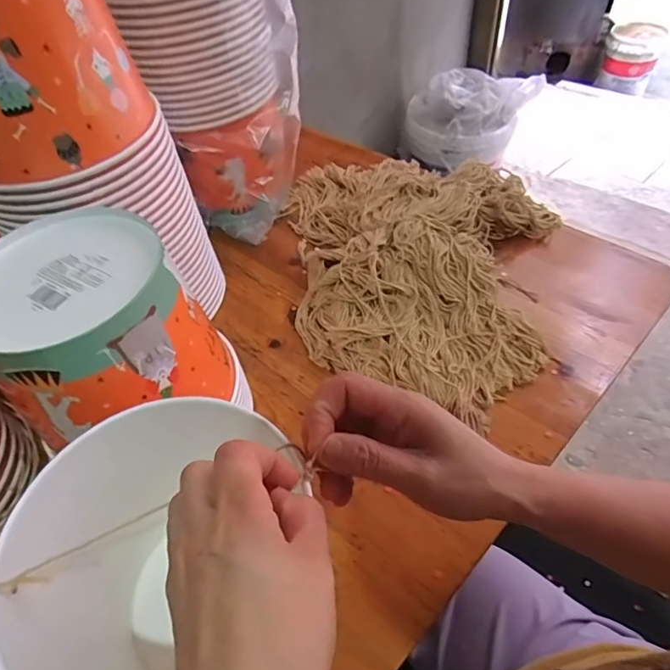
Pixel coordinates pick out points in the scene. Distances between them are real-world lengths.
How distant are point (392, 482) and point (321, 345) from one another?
22.8 cm

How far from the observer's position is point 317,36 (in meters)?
1.281

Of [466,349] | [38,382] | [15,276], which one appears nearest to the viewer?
[38,382]

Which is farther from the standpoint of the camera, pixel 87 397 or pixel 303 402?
pixel 303 402

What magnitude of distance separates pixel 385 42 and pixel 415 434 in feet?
4.660

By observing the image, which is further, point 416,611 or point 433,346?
point 433,346

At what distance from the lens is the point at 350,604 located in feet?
1.065

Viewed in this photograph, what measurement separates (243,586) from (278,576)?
14mm

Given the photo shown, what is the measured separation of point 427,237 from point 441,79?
1086mm

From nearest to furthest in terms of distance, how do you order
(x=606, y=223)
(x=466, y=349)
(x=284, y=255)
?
(x=466, y=349) < (x=284, y=255) < (x=606, y=223)

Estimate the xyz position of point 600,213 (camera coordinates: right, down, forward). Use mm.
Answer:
(891, -399, 1661)

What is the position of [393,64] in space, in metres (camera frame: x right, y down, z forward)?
(0.168, -0.760, 1.434)

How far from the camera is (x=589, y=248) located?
1.763 ft

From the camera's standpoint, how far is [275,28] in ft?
1.670

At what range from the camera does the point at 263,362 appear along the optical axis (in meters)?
0.473

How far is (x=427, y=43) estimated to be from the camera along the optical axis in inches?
57.48

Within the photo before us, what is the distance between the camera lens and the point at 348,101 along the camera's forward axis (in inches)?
56.39

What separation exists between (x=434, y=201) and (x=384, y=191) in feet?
0.242

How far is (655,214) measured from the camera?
159.8 centimetres

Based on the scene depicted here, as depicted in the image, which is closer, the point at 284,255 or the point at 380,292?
the point at 380,292

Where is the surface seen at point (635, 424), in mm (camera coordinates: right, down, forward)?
(706, 216, 1123)

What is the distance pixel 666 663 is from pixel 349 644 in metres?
0.185

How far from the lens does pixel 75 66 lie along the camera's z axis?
32.7 centimetres
